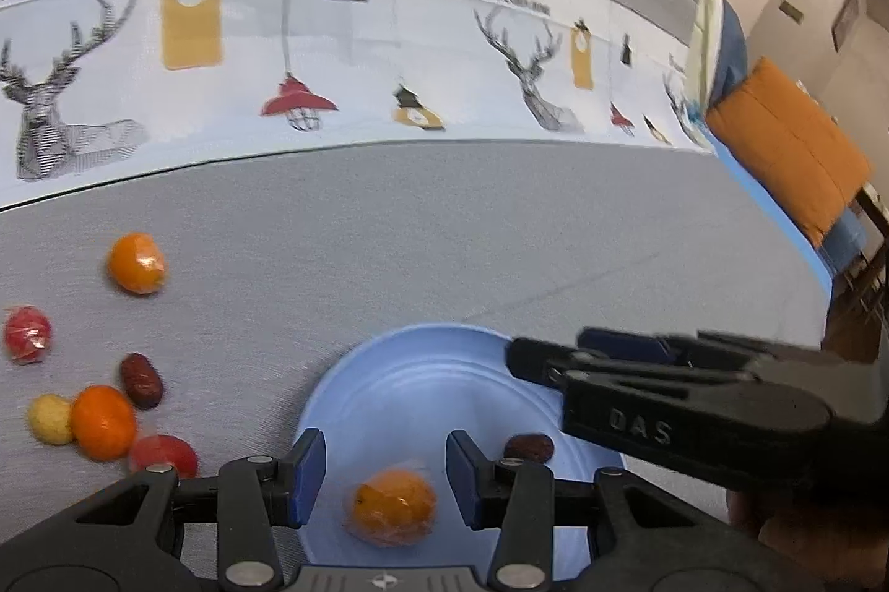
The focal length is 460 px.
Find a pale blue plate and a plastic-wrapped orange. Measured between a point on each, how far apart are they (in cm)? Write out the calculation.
Pale blue plate: at (402, 372), depth ≈ 26.6 cm
Plastic-wrapped orange: at (393, 506), depth ≈ 19.4 cm
Offset in the image plane ≈ 5.4 cm
Depth offset = 26.6 − 19.4 = 7.2 cm
Total distance = √(offset in the image plane² + depth offset²) = √(5.4² + 7.2²) = 9.0 cm
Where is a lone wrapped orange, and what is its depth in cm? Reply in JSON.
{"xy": [136, 262], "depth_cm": 24.3}
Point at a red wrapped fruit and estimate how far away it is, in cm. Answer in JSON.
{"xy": [28, 335], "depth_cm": 19.5}
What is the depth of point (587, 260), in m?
0.413
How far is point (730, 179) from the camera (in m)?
0.845
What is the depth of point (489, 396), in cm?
27.9
